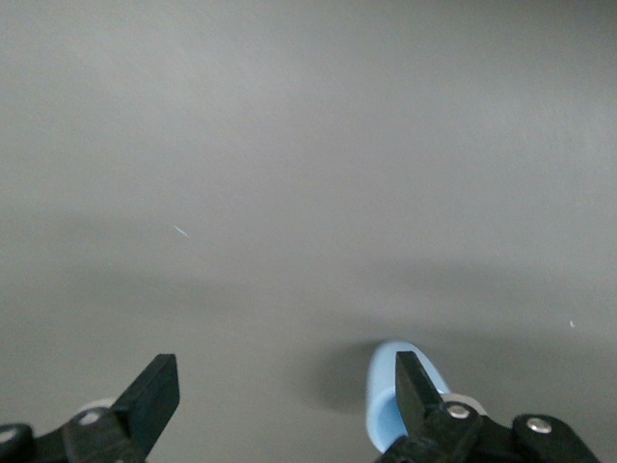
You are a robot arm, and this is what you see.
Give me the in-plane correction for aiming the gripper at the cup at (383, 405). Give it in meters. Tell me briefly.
0.075 m to the right and 0.106 m down.

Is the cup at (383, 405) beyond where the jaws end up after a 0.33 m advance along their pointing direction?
nope

